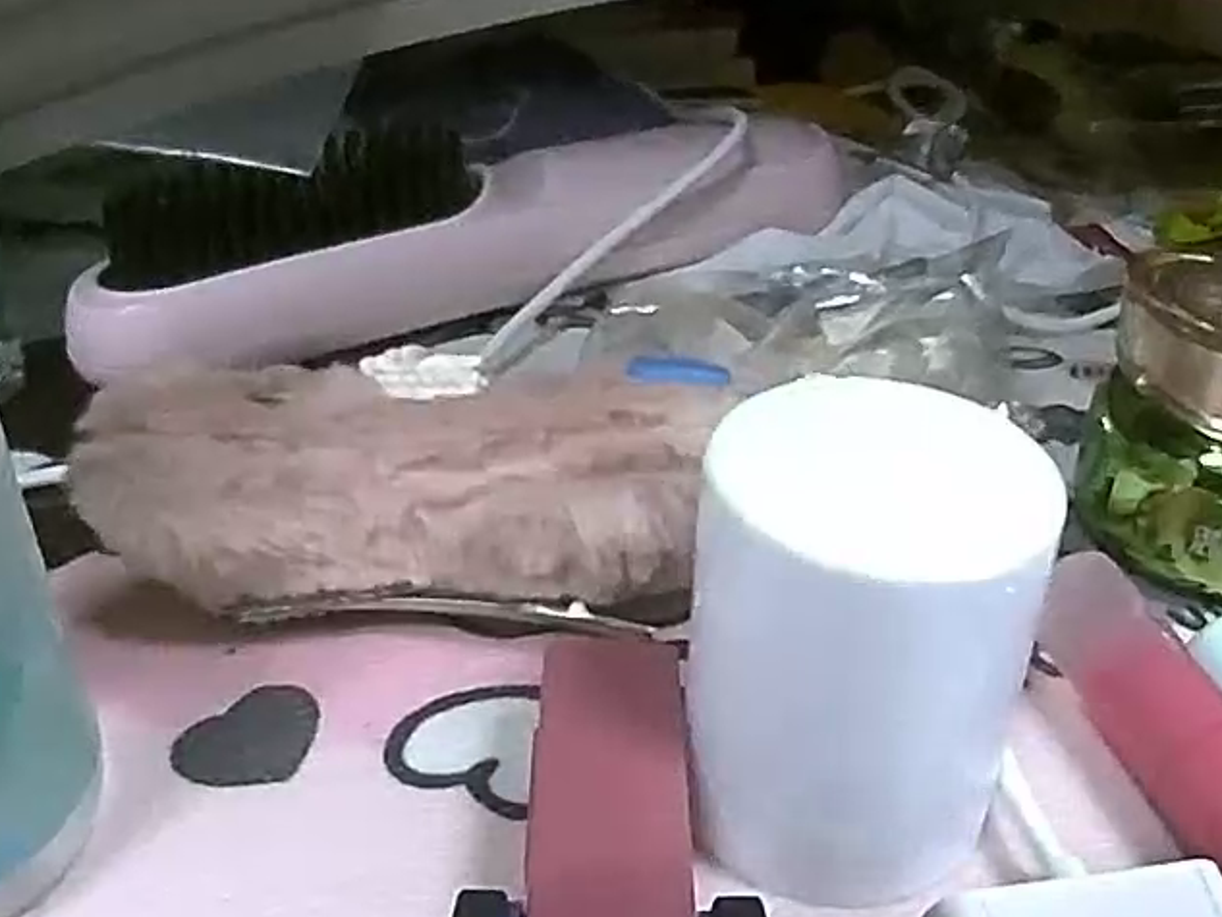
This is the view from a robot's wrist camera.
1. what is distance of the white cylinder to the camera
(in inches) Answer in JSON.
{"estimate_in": 4}
